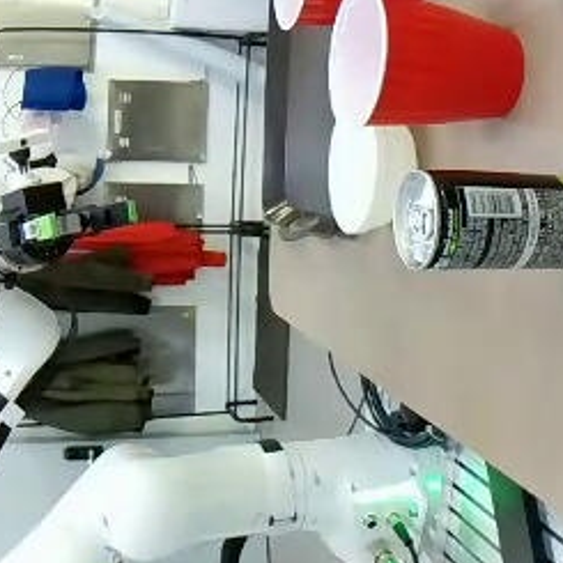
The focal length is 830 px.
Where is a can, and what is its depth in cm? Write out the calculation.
Position in the image: (460, 219)
Edge pixels: (506, 173), (506, 267)
Span in pixels = 267 - 173 = 94 px
True span ≈ 4.8 cm
Distance = focal length · true span / span in pixels = 830 · 4.8 / 94 = 42.4 cm
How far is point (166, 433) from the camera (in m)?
4.57
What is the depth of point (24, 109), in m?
3.73
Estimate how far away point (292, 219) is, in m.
0.94
